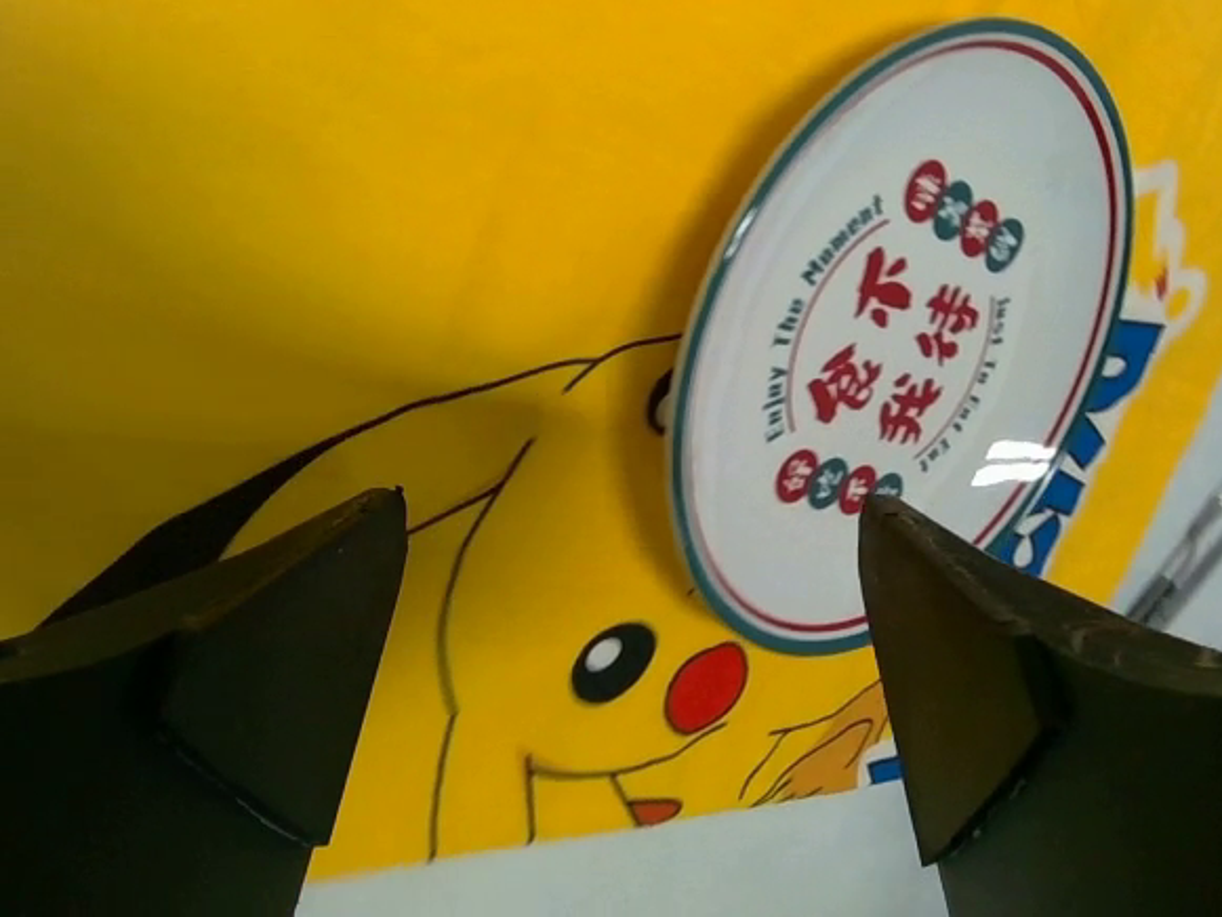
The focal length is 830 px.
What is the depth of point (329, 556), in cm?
11.6
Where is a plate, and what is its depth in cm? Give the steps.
Pixel: (905, 329)
Opposite edges: (764, 645), (1028, 28)
Span in the image = √((1028 − 764)² + (645 − 28)²) = 671 px
Physical span ≈ 19.4 cm
Distance from the camera = focal length × physical span ÷ span in the image = 830 × 19.4 ÷ 671 = 24.0 cm
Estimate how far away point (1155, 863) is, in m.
0.064
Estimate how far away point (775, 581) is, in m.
0.263
